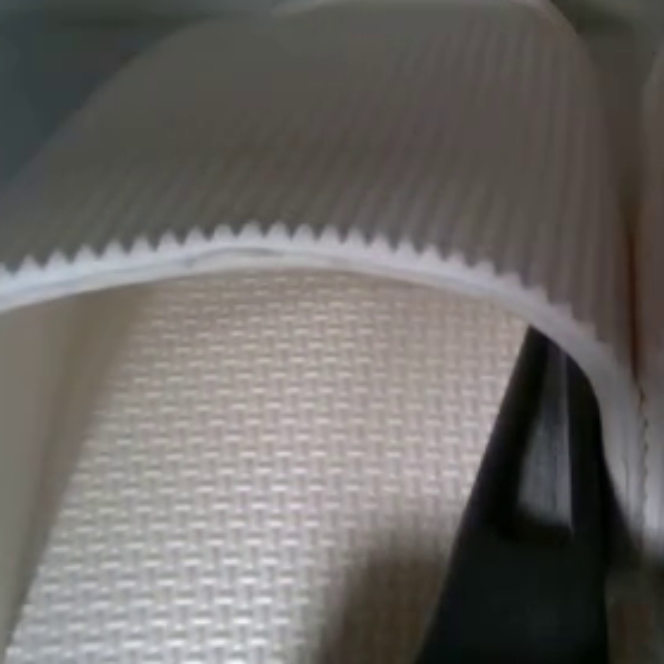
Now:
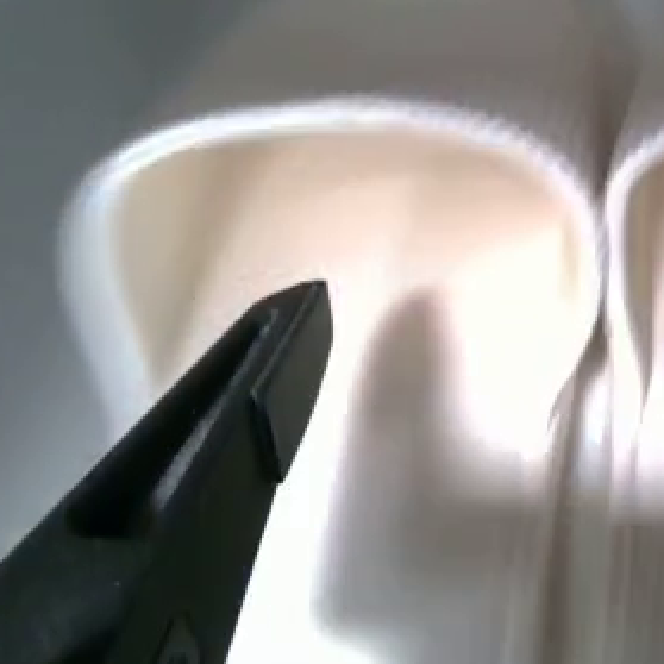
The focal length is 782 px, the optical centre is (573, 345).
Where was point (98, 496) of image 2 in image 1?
on the gripper
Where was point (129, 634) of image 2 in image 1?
on the gripper
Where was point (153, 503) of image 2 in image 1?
on the gripper
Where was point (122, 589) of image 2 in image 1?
on the gripper
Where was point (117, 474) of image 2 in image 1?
on the gripper
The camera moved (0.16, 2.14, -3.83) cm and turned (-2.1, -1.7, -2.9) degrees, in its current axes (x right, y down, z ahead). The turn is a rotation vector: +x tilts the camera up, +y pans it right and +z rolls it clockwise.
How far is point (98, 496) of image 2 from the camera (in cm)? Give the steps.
In image 1: it moves with the camera, so can't triangulate
Depth by eye ≈ 7.8 cm
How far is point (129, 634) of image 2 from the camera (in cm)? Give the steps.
In image 1: it moves with the camera, so can't triangulate
Depth by eye ≈ 6.7 cm
